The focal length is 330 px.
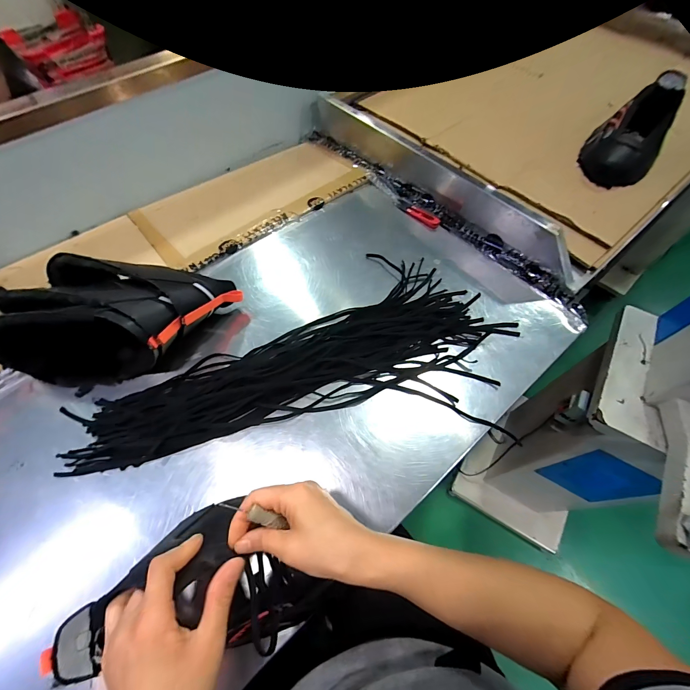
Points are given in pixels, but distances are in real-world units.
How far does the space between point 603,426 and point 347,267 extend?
511 millimetres

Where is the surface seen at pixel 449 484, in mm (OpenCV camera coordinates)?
(343, 461, 1056)

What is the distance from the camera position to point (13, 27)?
144.1 centimetres

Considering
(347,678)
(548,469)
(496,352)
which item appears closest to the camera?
(347,678)

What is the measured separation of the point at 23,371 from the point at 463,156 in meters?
0.83

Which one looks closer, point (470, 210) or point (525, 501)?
point (470, 210)

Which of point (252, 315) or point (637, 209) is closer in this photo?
point (252, 315)

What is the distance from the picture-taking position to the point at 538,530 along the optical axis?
983 mm

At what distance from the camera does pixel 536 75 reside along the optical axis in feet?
2.74

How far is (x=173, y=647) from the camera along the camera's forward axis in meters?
0.22

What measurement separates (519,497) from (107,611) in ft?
3.67

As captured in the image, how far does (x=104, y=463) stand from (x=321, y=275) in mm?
399

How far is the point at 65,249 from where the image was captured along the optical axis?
1.827ft

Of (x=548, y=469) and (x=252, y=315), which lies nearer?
(x=252, y=315)

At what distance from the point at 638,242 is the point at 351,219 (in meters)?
1.02

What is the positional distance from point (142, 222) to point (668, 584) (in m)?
1.43

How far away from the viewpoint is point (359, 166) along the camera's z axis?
689 mm

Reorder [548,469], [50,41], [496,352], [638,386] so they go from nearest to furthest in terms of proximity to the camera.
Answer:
1. [496,352]
2. [638,386]
3. [548,469]
4. [50,41]

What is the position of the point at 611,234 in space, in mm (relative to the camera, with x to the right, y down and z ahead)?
(433, -179, 537)

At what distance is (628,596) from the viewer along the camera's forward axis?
2.897ft

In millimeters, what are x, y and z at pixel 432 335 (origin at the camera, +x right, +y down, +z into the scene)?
(130, -15, 488)

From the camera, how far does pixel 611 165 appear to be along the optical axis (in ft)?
1.94

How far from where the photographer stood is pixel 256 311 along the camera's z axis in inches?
20.22
